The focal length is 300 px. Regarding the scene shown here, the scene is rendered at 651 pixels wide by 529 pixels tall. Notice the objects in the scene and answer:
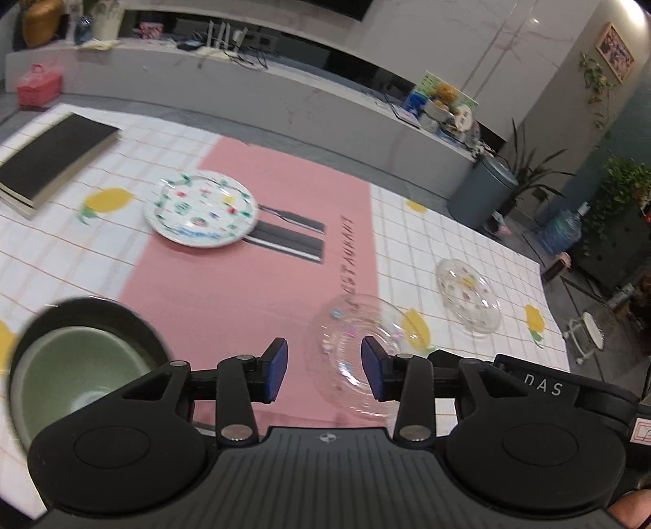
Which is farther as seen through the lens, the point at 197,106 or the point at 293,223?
the point at 197,106

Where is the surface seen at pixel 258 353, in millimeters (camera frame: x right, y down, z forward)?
(-66, 80, 288)

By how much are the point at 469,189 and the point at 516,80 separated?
0.812 meters

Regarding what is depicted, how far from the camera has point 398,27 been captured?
1161mm

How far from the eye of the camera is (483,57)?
122.0 centimetres

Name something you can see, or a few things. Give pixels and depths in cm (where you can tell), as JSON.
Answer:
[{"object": "painted ceramic plate", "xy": [202, 214], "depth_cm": 36.0}, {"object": "desk", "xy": [228, 293], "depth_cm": 31.5}, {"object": "green bowl", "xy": [77, 362]}]

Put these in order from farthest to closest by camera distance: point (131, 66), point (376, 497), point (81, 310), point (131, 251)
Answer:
point (131, 66) → point (131, 251) → point (81, 310) → point (376, 497)

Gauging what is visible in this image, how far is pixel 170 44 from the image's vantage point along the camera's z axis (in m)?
1.097

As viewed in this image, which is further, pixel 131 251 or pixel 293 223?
pixel 293 223

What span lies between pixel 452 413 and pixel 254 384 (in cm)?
32.3

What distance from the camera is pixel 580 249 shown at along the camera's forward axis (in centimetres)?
193.7

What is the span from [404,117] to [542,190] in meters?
1.383

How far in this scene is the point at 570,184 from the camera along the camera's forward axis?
175.7 centimetres

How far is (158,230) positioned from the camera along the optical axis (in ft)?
1.018

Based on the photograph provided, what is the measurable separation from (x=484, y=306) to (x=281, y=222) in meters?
0.367

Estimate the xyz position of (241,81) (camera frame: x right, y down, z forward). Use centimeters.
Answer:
(-39.8, -90.3, 120.1)

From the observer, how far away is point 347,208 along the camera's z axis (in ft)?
1.629

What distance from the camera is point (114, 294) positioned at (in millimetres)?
256
